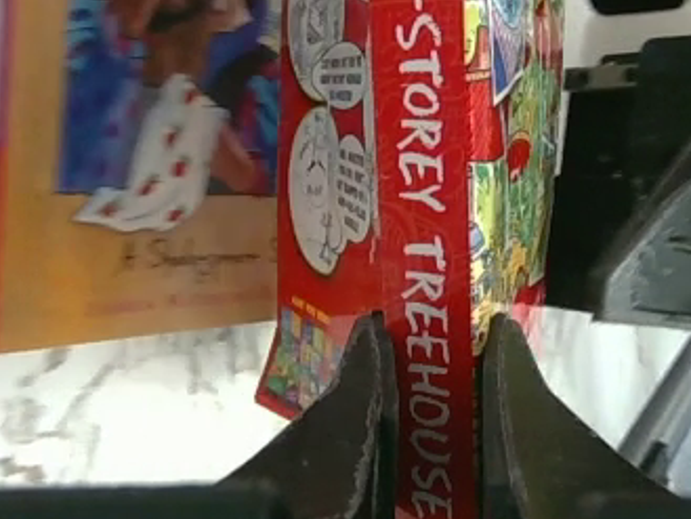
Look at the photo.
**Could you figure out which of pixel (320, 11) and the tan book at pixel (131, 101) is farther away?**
The tan book at pixel (131, 101).

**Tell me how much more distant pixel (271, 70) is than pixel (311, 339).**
0.054 m.

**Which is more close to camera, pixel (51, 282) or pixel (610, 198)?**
Pixel (51, 282).

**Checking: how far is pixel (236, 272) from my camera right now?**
0.247 m.

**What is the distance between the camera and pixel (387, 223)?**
0.127 m.

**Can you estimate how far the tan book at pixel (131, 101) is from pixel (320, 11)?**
0.067 m.

